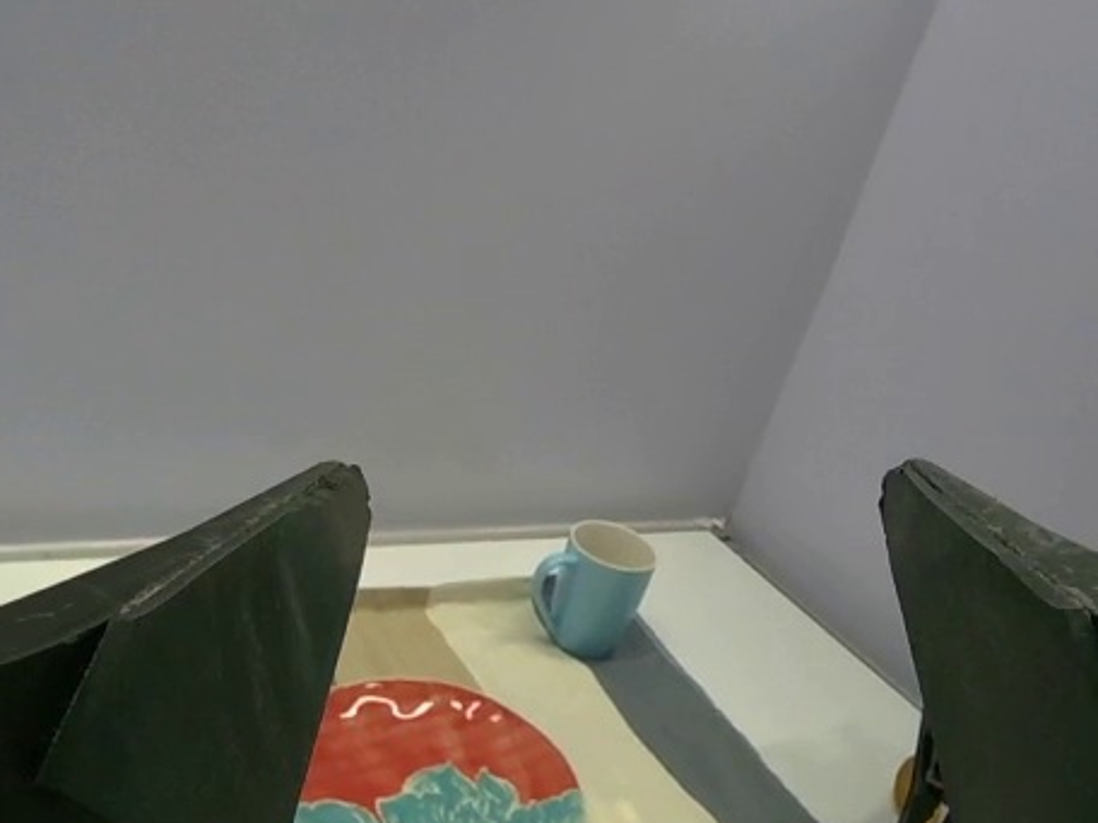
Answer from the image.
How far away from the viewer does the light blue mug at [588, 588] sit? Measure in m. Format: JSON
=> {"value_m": 0.816}
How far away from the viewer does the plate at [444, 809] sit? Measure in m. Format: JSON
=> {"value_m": 0.611}
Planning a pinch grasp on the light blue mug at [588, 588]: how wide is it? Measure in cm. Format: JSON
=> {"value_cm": 9.0}
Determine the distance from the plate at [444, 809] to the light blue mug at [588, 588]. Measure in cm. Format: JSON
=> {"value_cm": 24.0}
